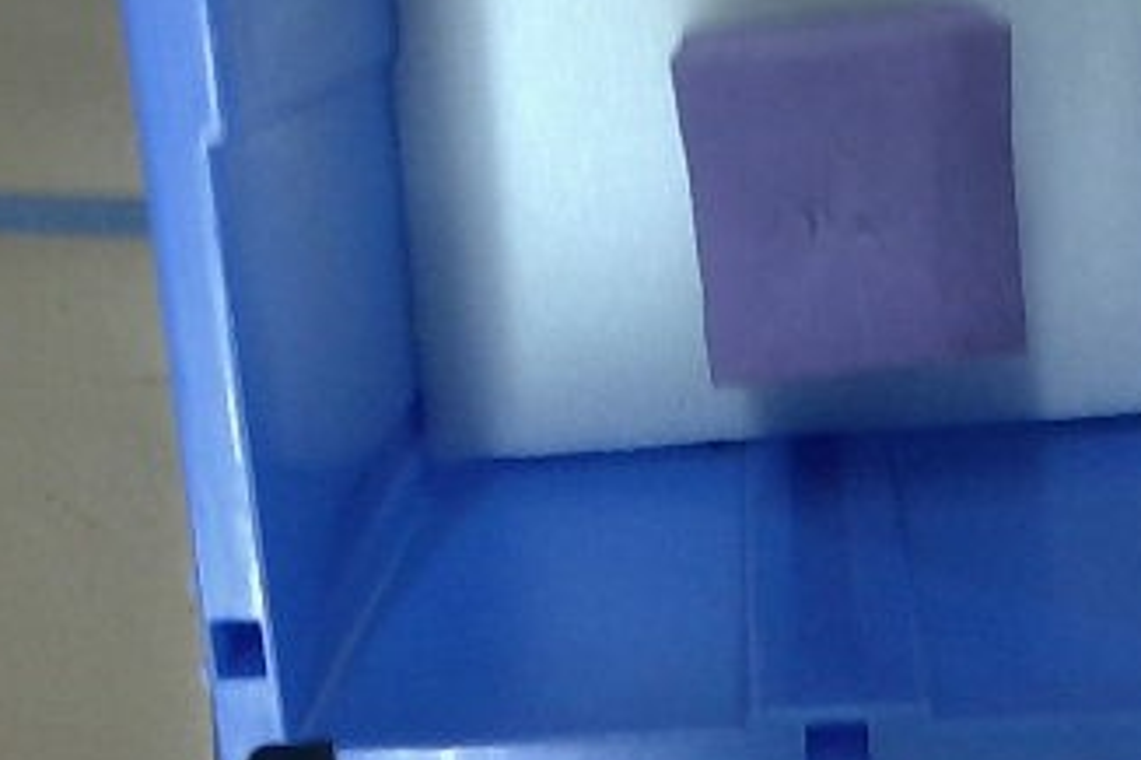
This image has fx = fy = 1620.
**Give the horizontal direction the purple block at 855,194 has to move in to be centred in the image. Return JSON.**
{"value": "left"}

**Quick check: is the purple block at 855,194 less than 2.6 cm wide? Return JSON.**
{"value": false}

